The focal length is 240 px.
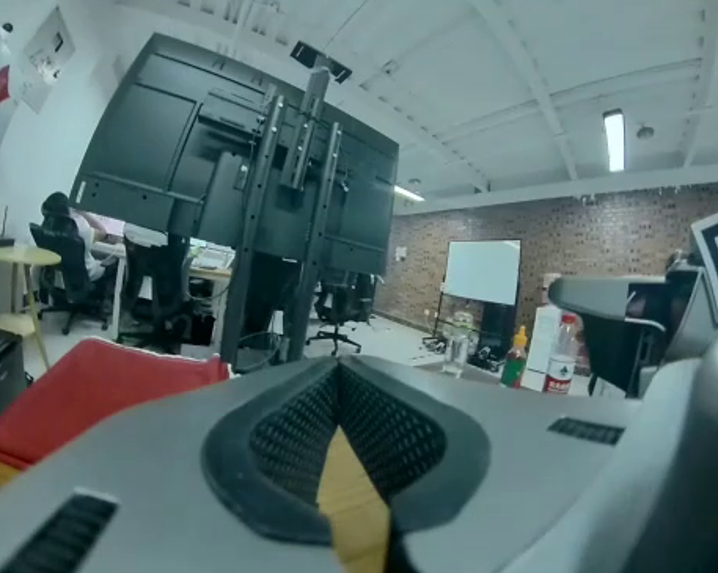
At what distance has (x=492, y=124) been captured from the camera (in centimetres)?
240.9

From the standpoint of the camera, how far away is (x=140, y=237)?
128.8 centimetres

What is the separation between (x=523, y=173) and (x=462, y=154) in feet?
4.313

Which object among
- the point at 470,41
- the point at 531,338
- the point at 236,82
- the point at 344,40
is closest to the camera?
the point at 236,82

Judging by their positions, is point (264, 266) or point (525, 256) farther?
point (525, 256)

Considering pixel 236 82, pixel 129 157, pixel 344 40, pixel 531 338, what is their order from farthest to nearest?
1. pixel 531 338
2. pixel 344 40
3. pixel 236 82
4. pixel 129 157

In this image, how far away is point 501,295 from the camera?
3.382 metres

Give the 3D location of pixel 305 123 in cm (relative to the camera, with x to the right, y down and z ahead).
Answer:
(-18.7, -58.3, 70.7)

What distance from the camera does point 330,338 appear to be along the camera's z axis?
3268mm

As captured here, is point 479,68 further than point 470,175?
No

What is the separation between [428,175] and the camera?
4373 millimetres

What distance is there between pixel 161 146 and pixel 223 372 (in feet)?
2.342

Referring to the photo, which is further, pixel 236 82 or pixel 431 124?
pixel 431 124

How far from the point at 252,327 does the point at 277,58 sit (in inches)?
97.77

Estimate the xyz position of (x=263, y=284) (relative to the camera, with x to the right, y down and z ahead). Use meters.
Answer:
(-0.662, 0.004, 1.580)

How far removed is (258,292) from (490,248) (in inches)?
137.06

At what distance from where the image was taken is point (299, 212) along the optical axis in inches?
32.05

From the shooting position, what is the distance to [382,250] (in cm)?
112.2

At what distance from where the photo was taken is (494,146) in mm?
2933

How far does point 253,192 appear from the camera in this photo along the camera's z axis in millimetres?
611

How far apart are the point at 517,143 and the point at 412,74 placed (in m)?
1.958

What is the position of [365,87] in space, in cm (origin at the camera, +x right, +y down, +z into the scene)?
(12.0, -225.9, 212.3)

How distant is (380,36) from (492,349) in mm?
4348
